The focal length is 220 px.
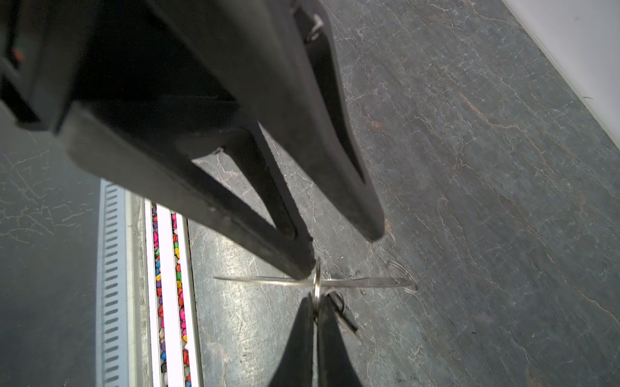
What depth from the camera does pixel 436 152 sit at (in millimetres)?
364

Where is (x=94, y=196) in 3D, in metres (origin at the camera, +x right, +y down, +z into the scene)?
(-0.362, 0.016, 0.360)

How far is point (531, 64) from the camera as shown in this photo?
16.23 inches

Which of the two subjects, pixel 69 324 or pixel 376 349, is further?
pixel 69 324

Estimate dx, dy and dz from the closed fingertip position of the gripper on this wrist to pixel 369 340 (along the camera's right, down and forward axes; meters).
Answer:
(0.075, 0.141, 0.192)

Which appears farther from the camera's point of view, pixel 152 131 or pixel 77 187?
pixel 77 187

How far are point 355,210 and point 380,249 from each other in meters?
0.284

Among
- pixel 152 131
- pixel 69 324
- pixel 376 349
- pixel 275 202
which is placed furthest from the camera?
pixel 69 324

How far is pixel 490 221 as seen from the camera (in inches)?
12.90

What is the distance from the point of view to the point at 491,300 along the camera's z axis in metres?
0.296

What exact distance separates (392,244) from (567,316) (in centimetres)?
23.6

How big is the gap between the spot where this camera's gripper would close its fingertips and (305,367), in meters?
0.035

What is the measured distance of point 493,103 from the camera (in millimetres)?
389

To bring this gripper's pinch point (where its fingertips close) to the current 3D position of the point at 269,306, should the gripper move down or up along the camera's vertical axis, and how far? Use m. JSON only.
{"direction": "down", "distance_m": 0.107}

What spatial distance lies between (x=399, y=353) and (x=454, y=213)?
201 millimetres

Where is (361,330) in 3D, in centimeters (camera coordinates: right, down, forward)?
(6.4, 18.1, 29.0)

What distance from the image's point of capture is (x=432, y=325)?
0.950 ft

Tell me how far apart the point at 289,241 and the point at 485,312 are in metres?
0.348

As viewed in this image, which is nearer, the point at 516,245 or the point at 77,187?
the point at 516,245

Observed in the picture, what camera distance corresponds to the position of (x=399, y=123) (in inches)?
15.07

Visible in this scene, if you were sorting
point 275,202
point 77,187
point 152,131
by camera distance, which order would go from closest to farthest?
point 152,131 < point 275,202 < point 77,187

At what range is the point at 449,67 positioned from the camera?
41.6cm

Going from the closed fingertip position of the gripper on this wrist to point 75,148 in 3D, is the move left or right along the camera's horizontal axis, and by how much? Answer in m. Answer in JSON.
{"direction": "left", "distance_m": 0.062}

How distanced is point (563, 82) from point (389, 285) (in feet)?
1.563

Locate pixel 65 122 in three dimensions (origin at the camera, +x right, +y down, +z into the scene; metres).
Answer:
(-0.062, -0.015, 0.054)

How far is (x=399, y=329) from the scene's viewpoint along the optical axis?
0.949 feet

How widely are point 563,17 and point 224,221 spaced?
0.673 meters
